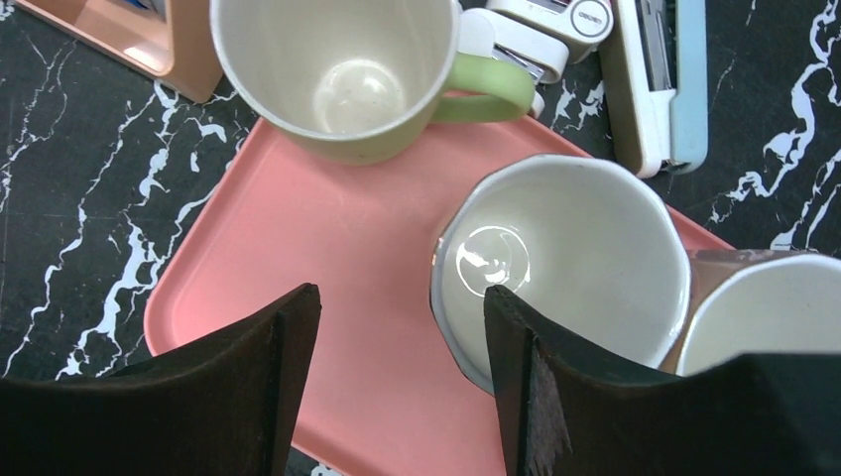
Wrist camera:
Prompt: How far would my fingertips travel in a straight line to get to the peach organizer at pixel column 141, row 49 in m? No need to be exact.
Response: 0.21 m

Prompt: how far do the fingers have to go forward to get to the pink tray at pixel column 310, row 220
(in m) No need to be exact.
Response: 0.08 m

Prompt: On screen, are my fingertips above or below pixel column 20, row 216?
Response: below

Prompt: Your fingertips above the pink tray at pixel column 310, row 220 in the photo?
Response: no

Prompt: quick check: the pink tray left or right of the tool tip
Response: left

